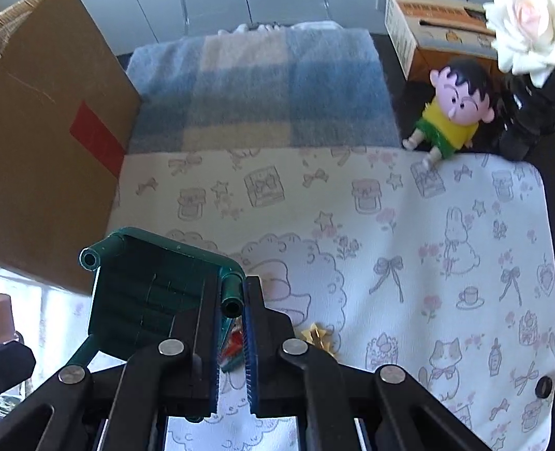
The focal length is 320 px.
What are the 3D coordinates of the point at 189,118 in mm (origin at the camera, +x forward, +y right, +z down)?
(378, -109, -136)

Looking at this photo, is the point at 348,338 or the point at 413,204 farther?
the point at 413,204

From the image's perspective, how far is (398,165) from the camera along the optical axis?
33.4 cm

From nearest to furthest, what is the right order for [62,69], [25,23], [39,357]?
[25,23], [62,69], [39,357]

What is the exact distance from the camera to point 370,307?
0.941 ft

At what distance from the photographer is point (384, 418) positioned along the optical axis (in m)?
0.060

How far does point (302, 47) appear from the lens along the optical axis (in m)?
0.409

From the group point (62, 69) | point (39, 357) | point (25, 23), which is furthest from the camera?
point (39, 357)

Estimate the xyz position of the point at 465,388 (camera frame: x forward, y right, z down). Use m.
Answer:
(0.253, 0.198, 0.166)

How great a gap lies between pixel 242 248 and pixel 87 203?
0.560 feet

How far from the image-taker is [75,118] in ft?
0.846

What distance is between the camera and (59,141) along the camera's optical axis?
238mm

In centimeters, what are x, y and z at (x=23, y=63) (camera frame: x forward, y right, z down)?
(17.4, -20.5, -13.3)

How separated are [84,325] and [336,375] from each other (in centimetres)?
32.6

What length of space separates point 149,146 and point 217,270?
0.297 metres

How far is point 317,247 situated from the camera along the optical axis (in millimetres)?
311

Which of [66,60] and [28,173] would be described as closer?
[28,173]

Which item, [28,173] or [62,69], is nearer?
[28,173]

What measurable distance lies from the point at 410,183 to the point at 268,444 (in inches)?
11.80

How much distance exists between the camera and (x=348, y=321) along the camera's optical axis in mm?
284

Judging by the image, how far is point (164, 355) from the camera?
0.239 feet

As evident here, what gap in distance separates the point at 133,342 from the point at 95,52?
1.048 feet

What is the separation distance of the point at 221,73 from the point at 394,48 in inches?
10.49
